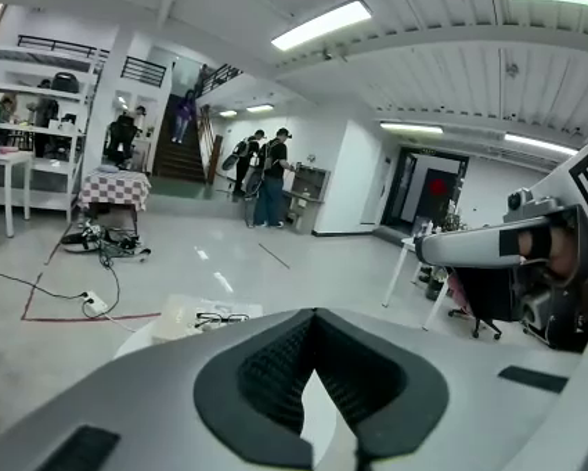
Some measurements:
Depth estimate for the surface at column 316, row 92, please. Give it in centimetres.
366.3 centimetres
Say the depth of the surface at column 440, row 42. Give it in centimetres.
115.3 centimetres
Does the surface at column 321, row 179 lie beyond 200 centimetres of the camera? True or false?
True
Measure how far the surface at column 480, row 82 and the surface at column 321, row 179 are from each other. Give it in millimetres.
2963 millimetres
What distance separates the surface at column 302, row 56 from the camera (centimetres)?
243.8 centimetres
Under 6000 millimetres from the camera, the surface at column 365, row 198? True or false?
True
